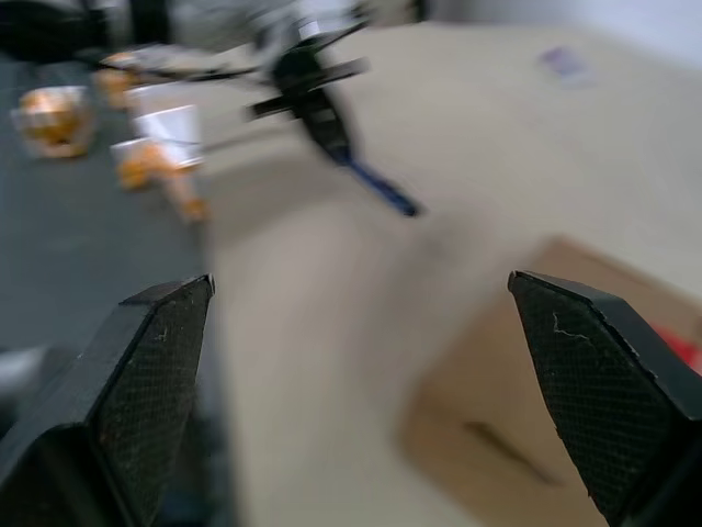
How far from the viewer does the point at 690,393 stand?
0.058m

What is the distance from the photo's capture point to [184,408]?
8.3 cm

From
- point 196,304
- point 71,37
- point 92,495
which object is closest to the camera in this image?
point 92,495

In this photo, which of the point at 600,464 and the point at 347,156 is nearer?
the point at 600,464

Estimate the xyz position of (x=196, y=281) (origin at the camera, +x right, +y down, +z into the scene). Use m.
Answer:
(-0.033, 0.004, 0.096)

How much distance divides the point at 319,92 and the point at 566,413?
308mm

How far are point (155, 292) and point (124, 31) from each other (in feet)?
1.058

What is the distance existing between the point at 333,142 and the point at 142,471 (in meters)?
0.316

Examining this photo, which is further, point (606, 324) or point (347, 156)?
point (347, 156)

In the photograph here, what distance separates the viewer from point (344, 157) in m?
0.359

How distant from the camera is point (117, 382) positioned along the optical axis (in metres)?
0.059

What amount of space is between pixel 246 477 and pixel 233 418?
0.110 ft

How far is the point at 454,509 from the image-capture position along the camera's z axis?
0.629ft

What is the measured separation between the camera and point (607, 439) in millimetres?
68

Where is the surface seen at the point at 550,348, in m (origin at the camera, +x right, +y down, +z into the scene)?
(0.040, 0.017, 0.085)

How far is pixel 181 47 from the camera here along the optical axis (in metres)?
0.338

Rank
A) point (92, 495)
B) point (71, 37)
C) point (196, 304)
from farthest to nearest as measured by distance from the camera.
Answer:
point (71, 37), point (196, 304), point (92, 495)

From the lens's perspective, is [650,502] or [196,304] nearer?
[650,502]

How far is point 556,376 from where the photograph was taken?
0.270 feet

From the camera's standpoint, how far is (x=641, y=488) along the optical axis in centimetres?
6.1

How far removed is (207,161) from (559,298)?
15.91 inches

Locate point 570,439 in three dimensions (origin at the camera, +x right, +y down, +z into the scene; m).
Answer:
(0.041, 0.032, 0.077)
